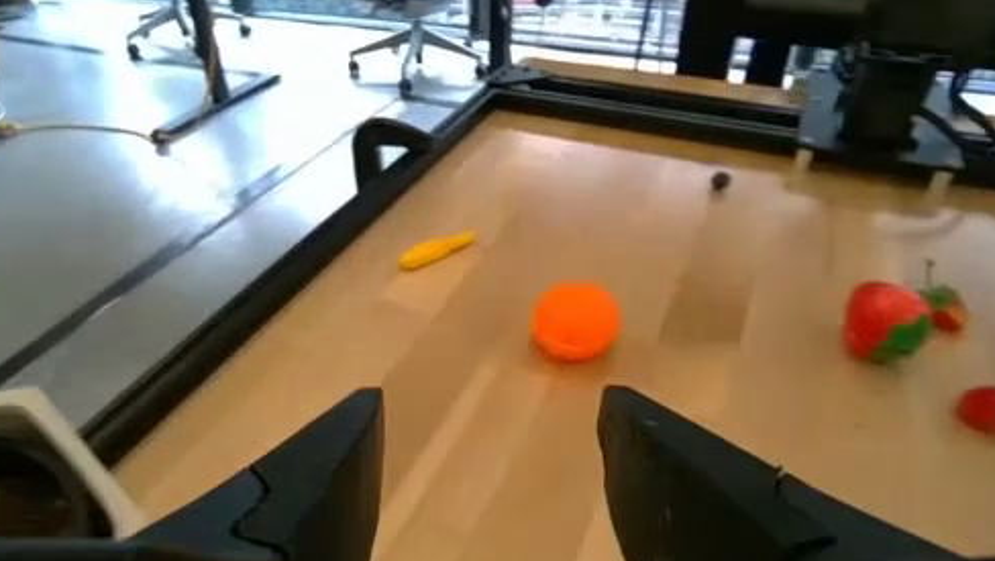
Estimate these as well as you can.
1. my fingertips and the dimpled orange ball: how far apart? In m, please.
Something like 0.30 m.
